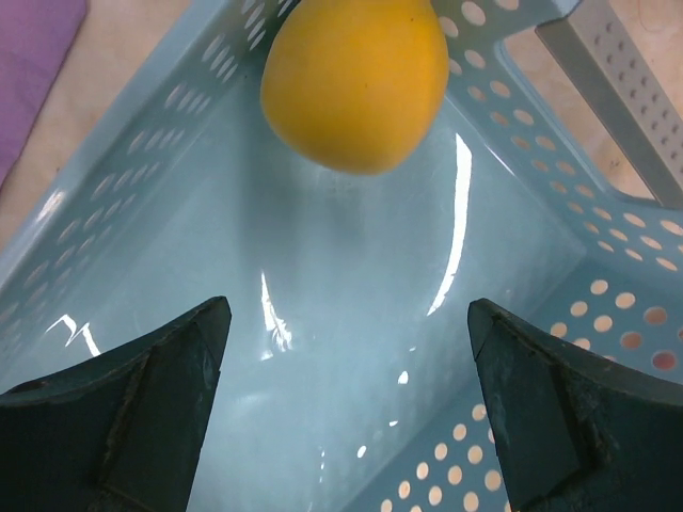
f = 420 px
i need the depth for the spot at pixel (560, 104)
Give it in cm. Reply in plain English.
In camera coordinates, the spot at pixel (560, 104) has a depth of 19.8 centimeters.
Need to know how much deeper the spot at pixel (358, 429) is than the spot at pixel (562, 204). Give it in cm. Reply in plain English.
How much farther the spot at pixel (358, 429) is than the spot at pixel (562, 204) from the camera: 3.2 centimeters.
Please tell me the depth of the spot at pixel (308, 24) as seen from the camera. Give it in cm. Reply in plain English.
Seen from the camera, the spot at pixel (308, 24) lies at a depth of 11.7 centimeters.
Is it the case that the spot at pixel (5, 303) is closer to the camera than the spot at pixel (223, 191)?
Yes.
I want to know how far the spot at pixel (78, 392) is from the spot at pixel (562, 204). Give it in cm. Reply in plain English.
The spot at pixel (78, 392) and the spot at pixel (562, 204) sit about 20.2 centimeters from each other.
